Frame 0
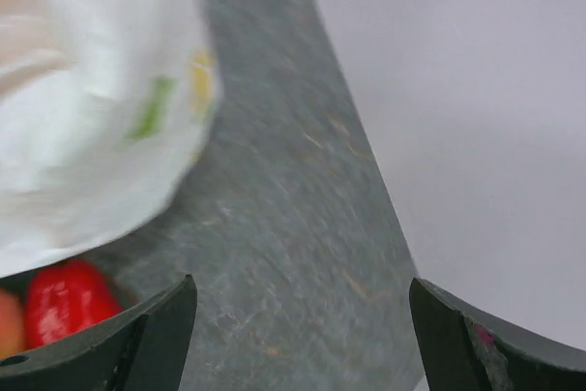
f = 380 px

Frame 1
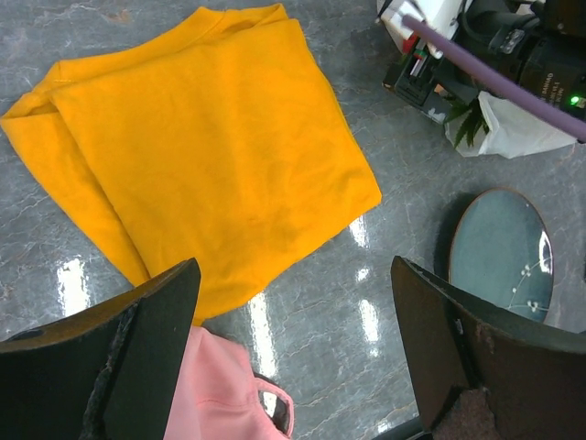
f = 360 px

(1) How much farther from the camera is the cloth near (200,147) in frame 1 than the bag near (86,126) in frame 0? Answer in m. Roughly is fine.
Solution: 0.06
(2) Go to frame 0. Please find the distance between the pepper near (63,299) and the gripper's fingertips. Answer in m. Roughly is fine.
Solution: 0.25
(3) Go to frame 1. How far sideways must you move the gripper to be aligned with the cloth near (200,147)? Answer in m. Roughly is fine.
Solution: left 0.08
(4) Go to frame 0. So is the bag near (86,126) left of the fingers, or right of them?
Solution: left
